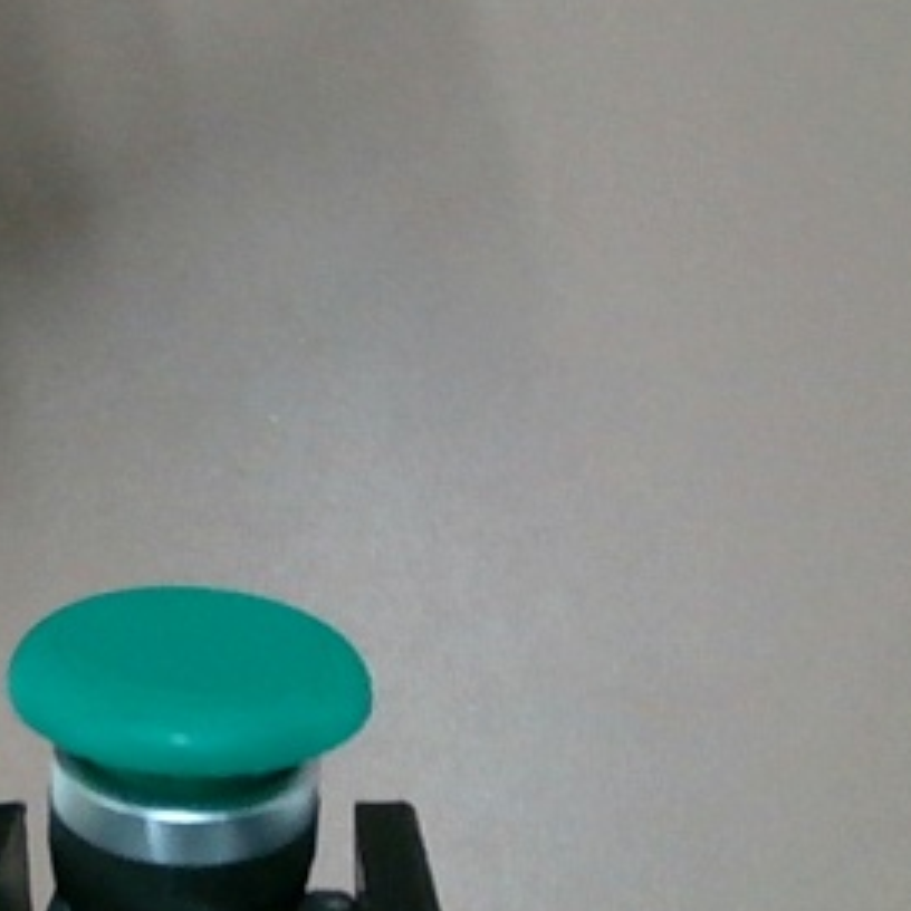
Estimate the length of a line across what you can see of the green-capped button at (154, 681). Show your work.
True size ≈ 3.6 cm
Opposite edges: (11, 681), (366, 681)
Size in the image = 366 - 11 = 355 px
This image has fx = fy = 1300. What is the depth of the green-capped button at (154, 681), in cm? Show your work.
Distance = focal length * true size / size in the image = 1300 * 3.6 / 355 = 13.2 cm
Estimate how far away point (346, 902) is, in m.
0.15
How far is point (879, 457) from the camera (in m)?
0.40
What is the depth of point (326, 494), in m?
0.38
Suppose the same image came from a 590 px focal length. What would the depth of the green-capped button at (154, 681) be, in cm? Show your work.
Distance = focal length * true size / size in the image = 590 * 3.6 / 355 = 6.0 cm
